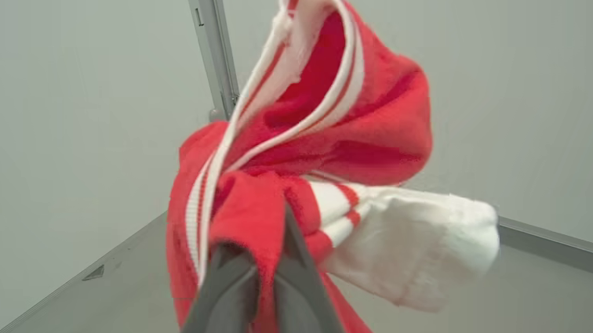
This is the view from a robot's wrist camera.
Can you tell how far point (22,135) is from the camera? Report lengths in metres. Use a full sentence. Point (22,135) is at a depth of 0.569 m.
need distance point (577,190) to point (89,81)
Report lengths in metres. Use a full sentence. The actual distance between point (577,190) and point (89,81) is close to 0.831 m.
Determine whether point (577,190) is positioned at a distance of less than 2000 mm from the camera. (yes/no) Yes
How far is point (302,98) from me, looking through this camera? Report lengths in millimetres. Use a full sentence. The camera is separated from point (302,98) by 131 mm.
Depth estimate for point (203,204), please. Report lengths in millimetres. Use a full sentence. The depth of point (203,204) is 100 mm.
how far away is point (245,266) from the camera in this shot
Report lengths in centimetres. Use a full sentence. Point (245,266) is at a depth of 8.2 cm.
